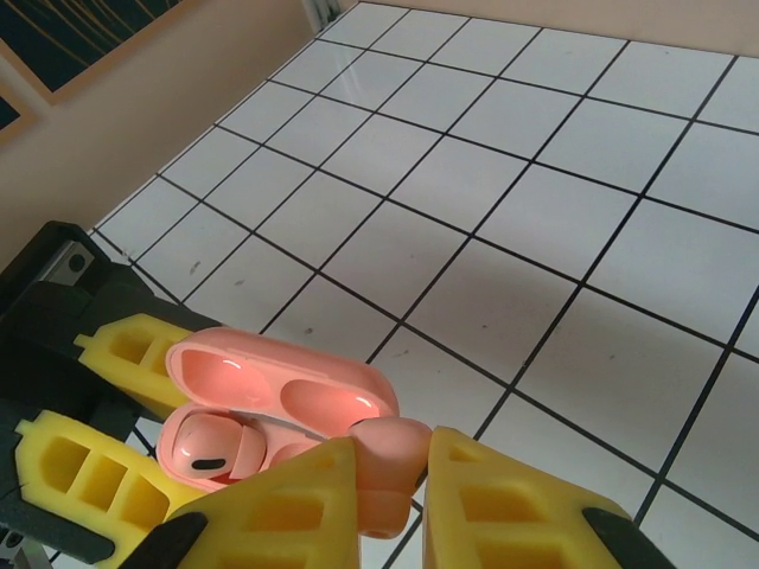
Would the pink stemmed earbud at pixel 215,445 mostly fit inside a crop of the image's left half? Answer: Yes
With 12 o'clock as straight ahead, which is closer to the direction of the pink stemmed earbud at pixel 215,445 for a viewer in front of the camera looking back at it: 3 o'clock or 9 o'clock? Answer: 3 o'clock
